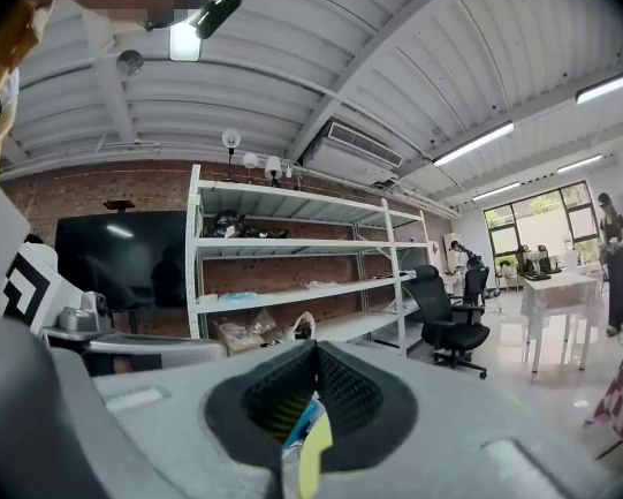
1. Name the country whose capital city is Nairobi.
Nairobi is the capital of Kenya.
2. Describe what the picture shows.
A wide-angle view past a gripper's dark textured fingers shows a bright room with white metal shelves, a large dark screen against a brick wall, a black office chair, and a table near tall windows.
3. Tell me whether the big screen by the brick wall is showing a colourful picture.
No, the big screen is dark.
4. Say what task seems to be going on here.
The gripper seems to be holding or picking up a small object with yellow and blue on it.
5. Is the surface at [328, 294] or is the surface at [265, 271] the farther one from the camera?
surface at [265, 271]
